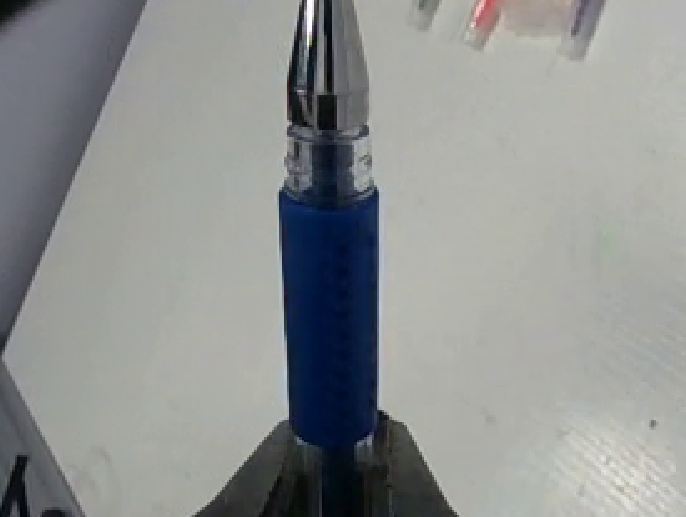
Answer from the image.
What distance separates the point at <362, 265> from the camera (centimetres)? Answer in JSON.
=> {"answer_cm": 10.3}
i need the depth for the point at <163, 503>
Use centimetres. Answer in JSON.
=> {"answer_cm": 56.9}
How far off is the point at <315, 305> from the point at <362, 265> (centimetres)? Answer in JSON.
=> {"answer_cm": 0.7}
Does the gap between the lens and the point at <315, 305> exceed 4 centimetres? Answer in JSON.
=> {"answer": true}
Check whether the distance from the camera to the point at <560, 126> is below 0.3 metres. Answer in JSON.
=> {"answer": false}
